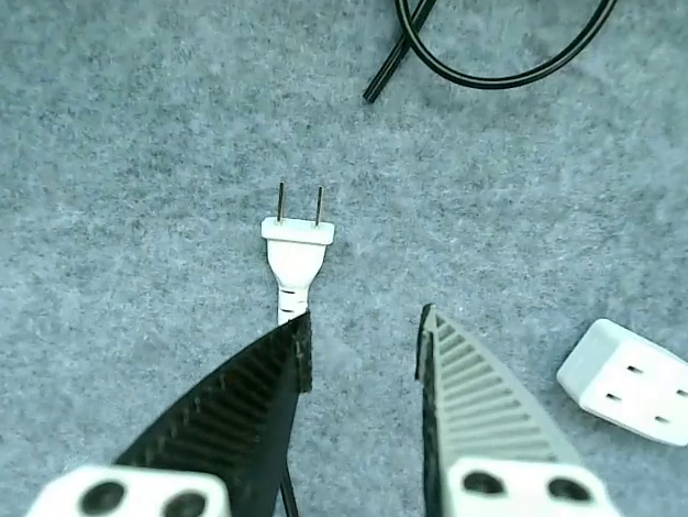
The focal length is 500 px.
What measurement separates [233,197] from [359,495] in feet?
0.431

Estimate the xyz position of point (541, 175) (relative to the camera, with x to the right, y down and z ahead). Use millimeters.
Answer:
(66, -28, 167)

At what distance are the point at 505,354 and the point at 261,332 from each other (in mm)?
92

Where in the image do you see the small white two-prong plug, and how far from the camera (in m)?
(297, 242), 0.166 m

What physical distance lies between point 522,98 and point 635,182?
0.159 ft

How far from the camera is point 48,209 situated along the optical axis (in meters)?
0.171

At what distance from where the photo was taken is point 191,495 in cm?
7.2

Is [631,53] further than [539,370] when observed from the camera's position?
No

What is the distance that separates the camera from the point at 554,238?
0.569 ft

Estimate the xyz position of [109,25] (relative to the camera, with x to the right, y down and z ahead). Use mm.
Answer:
(-73, -72, 155)

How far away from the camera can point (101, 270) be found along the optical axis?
177mm

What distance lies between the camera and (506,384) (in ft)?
0.323

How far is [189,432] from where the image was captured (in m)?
0.087

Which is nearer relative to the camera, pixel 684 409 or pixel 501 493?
pixel 501 493

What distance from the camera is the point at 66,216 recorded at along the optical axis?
0.172 meters

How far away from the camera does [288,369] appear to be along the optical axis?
0.112 metres

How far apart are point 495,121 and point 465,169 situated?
0.058ft
